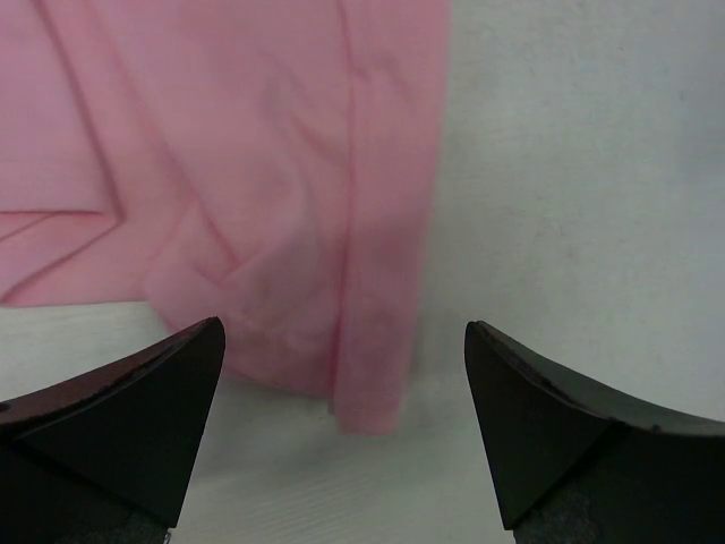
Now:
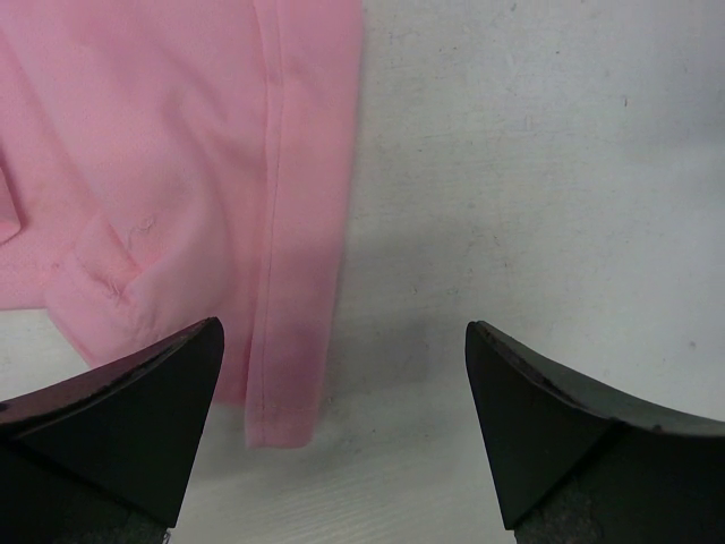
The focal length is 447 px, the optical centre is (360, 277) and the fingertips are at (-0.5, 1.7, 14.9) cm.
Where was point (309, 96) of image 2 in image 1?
[394, 90]
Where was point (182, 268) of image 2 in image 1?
[277, 258]
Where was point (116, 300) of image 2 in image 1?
[214, 291]
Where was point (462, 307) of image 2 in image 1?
[530, 296]
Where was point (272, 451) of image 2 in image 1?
[358, 437]
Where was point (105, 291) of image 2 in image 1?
[203, 282]
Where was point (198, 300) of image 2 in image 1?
[294, 290]
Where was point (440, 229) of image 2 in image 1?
[511, 220]
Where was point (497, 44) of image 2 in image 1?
[565, 40]
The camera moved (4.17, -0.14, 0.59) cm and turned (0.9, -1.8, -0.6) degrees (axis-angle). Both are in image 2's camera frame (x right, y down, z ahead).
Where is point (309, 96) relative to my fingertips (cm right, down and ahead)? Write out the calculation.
Same point in image 1: (394, 90)
Lens distortion: small
Corrected for the turn = (394, 90) rotated by (-0.9, 1.8, 0.6) degrees = (410, 98)
Disparity in x = 410 − 309 = 101 px
Pixels from centre = 410 − 360 = 50 px
Depth = (focal length × move right − pixels from centre × move ahead) / disparity = (447 × 4.17 − 50 × 0.59) / 101 = (1863.99 − 29.5) / 101 = 1834.49 / 101 = 18.2 cm
Right of the camera = (x − centre x) × depth / focal length = (309 − 360) × 18.2 / 447 = -2.1 cm
Down from the camera = (y − centre y) × depth / focal length = (96 − 277) × 18.2 / 447 = -7.4 cm
Offset = (right, down, depth) − fingertips = (-2.1, -7.4, 18.2) − (-0.5, 1.7, 14.9) = (-1.6, -9.1, 3.3) cm
If I closed now, would that point be between the fingertips? no
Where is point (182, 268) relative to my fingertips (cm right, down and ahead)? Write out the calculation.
Same point in image 1: (277, 258)
Lens distortion: small
Corrected for the turn = (277, 258) rotated by (-0.9, 1.8, 0.6) degrees = (292, 264)
Disparity in x = 292 − 182 = 110 px
Pixels from centre = 292 − 360 = -68 px
Depth = (focal length × move right − pixels from centre × move ahead) / disparity = (447 × 4.17 − (-68) × 0.59) / 110 = (1863.99 − (-40.12)) / 110 = 1904.11 / 110 = 17.3 cm
Right of the camera = (x − centre x) × depth / focal length = (182 − 360) × 17.3 / 447 = -6.9 cm
Down from the camera = (y − centre y) × depth / focal length = (268 − 277) × 17.3 / 447 = -0.3 cm
Offset = (right, down, depth) − fingertips = (-6.9, -0.3, 17.3) − (-0.5, 1.7, 14.9) = (-6.4, -2.0, 2.4) cm
If I closed now, would that point be between the fingertips? no
